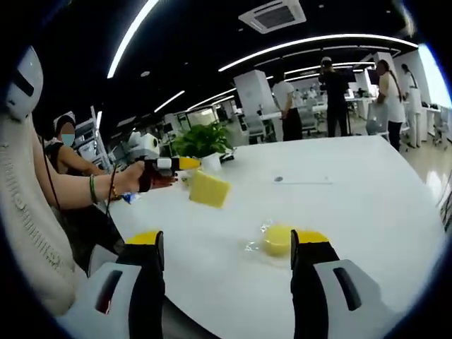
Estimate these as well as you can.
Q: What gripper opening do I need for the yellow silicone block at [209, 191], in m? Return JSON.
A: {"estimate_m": 0.087}
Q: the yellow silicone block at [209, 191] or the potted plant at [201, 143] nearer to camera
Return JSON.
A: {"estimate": "yellow silicone block"}
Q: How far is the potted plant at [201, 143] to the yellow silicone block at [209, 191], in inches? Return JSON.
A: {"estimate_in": 20.1}
